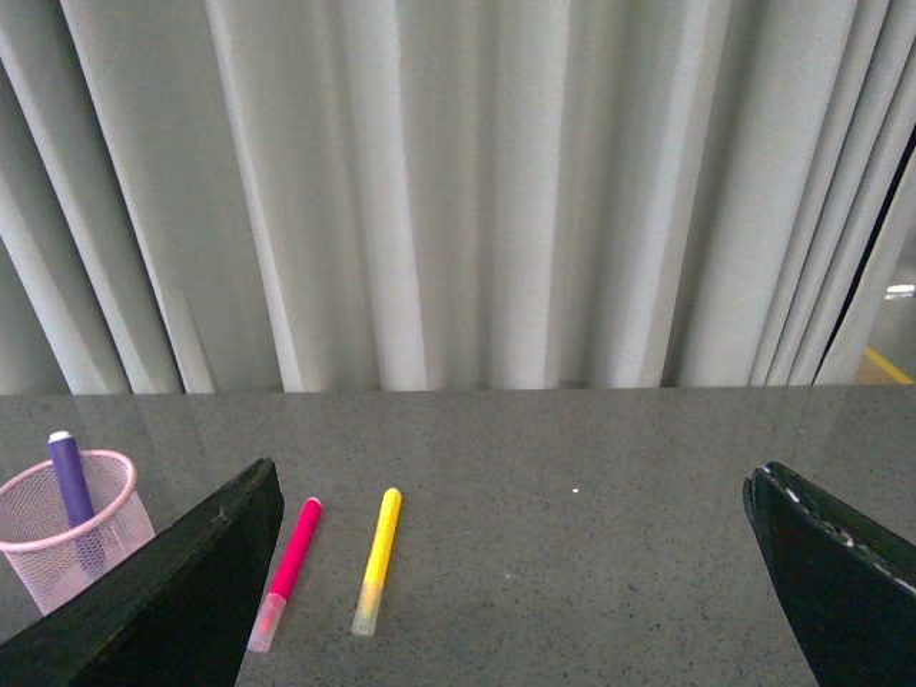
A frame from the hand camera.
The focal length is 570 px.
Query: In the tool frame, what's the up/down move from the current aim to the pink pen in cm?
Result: 28 centimetres down
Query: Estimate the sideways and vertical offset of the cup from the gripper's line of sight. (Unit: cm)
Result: 24 centimetres to the left / 20 centimetres down
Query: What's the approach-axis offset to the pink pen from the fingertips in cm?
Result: 21 centimetres
